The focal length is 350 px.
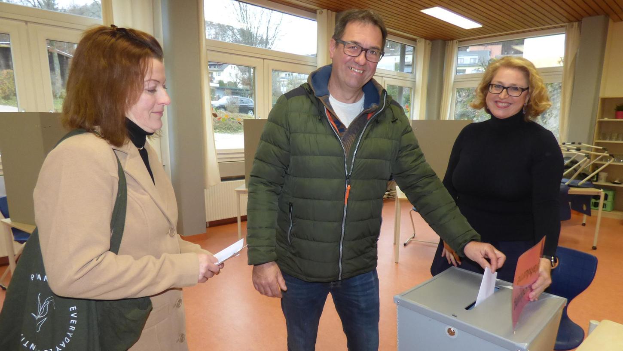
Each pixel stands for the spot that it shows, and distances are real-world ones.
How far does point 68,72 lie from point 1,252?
10.6 ft

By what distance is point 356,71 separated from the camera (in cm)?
113

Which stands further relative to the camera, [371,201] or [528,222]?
[528,222]

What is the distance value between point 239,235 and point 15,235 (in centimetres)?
197

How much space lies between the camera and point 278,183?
1145 millimetres

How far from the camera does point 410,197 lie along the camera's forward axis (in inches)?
52.3

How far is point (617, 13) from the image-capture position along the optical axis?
194 inches

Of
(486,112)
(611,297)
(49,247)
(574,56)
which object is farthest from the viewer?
(574,56)

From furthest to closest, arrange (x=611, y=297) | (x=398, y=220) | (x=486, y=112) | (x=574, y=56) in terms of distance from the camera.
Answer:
1. (x=574, y=56)
2. (x=398, y=220)
3. (x=611, y=297)
4. (x=486, y=112)

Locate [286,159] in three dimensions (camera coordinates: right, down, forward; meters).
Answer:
(-0.08, -0.05, 1.14)

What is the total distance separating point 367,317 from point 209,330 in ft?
4.68

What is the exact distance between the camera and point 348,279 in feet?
4.05

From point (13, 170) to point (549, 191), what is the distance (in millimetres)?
2804

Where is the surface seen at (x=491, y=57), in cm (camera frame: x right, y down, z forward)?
(338, -221, 655)

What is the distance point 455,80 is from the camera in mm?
6969

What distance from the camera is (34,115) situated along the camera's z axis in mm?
1917

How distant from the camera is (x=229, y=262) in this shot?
11.2 ft

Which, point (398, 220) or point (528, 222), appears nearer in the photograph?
point (528, 222)

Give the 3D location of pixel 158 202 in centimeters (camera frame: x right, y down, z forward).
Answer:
(-38, 7, 87)

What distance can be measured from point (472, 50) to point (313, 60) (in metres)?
3.48

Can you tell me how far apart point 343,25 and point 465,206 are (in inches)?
37.4

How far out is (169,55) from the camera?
3754mm

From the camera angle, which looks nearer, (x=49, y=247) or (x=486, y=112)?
(x=49, y=247)
